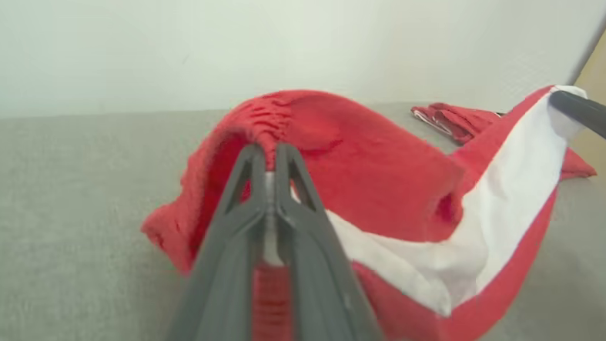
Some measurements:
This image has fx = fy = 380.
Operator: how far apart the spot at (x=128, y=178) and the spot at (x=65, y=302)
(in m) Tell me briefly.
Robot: Straight-line distance, the spot at (x=128, y=178) to the spot at (x=65, y=302): 0.115m.
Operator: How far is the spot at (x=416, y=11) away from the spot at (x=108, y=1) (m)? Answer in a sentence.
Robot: As the crow flies, the spot at (x=416, y=11) to the spot at (x=108, y=1) is 0.595m.
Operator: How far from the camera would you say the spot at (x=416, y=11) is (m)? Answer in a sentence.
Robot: Looking through the camera, the spot at (x=416, y=11) is about 0.779m away.
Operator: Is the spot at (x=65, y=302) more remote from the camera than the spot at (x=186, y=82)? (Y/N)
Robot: N
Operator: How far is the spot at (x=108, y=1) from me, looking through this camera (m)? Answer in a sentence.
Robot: From the lens, the spot at (x=108, y=1) is about 0.471m away.
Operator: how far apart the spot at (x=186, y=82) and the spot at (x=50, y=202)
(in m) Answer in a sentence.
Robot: The direct distance between the spot at (x=186, y=82) and the spot at (x=50, y=202) works out to 0.398m.
